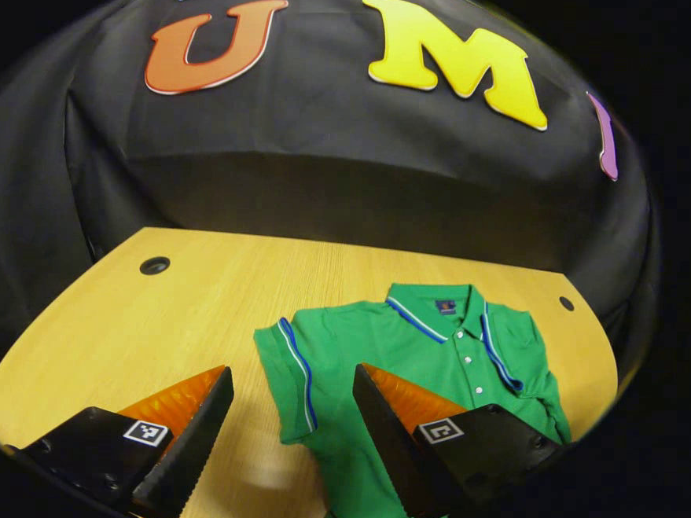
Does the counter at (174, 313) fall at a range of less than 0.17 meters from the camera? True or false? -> False.
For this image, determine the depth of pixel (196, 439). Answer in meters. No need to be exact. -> 0.06 meters.
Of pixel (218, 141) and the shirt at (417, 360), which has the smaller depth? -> The shirt at (417, 360).
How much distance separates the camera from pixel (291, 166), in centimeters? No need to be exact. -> 36 centimeters.
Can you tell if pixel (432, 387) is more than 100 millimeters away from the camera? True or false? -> True.
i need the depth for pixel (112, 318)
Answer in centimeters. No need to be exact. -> 21 centimeters.
